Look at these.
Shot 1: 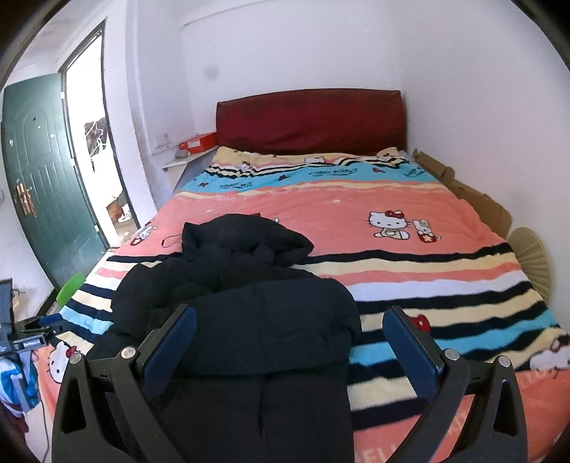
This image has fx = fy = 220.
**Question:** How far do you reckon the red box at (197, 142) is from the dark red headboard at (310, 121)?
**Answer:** 84.9cm

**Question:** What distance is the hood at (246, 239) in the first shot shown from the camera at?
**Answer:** 58.6cm

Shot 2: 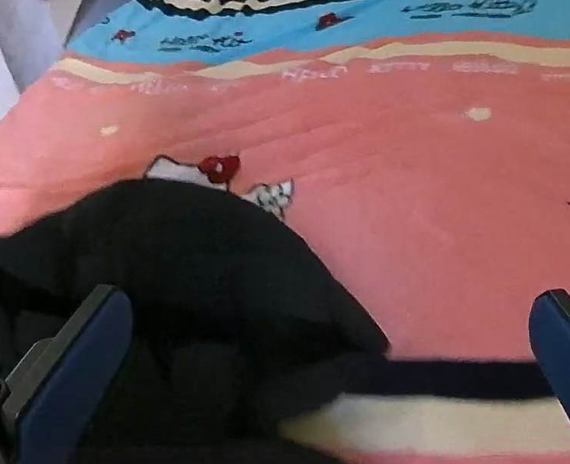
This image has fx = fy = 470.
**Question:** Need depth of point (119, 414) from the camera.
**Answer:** 31.1cm

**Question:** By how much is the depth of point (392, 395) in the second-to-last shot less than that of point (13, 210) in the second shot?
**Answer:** 34.7cm

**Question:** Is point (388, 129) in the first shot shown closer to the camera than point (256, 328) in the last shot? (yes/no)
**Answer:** no

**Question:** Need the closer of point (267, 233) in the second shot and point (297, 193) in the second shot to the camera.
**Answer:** point (267, 233) in the second shot

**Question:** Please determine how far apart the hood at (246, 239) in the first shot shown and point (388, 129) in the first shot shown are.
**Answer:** 142.2cm

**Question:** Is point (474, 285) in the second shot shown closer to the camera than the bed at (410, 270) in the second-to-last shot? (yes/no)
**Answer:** yes

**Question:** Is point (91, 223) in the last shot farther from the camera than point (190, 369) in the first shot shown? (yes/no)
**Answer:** yes

